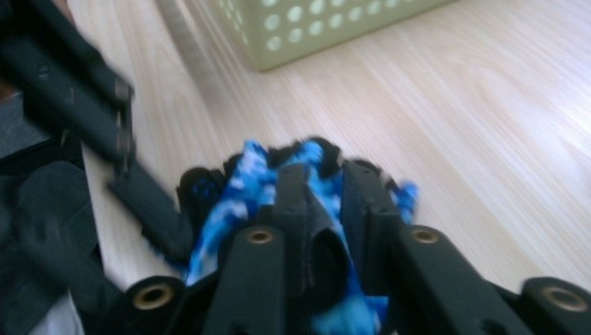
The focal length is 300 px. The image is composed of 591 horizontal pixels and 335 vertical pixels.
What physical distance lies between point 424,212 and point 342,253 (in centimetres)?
7.7

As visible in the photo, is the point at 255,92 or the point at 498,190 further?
the point at 255,92

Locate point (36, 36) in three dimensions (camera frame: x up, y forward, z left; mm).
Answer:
(46, 106, 91)

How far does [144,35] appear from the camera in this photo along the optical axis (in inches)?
9.12

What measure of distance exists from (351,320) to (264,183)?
67mm

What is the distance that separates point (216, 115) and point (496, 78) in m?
0.19

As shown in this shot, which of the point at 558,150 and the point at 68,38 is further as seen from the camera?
the point at 558,150

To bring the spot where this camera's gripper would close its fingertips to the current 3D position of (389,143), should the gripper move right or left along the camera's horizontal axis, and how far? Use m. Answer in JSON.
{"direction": "right", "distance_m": 0.048}

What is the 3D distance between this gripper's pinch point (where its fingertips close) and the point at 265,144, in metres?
0.08

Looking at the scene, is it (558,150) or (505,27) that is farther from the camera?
(505,27)

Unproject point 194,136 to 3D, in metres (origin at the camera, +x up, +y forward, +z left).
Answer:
(0.019, 0.187, 0.062)

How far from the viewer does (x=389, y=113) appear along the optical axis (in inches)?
7.51

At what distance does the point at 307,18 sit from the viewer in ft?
0.61

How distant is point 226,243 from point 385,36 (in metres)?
0.19

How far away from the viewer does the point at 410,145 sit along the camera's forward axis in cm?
18.0

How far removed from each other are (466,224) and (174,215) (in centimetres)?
14.3

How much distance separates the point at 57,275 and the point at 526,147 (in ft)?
0.75

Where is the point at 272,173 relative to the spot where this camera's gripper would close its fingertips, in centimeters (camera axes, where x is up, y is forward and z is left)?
(0.3, 3.3, 2.0)

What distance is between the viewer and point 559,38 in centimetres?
21.7

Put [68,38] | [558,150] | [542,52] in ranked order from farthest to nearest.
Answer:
[542,52] → [558,150] → [68,38]

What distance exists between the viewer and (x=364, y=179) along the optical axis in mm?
86

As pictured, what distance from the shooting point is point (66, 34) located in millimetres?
108

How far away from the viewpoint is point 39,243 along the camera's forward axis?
90mm

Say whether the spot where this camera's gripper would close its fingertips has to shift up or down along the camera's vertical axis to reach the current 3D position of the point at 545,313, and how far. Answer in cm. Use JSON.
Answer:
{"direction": "down", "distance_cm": 1.7}

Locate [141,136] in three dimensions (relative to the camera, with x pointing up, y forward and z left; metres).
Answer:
(0.019, 0.188, 0.096)

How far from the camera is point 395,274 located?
0.212 ft

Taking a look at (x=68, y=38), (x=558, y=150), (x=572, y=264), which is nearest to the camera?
(x=68, y=38)
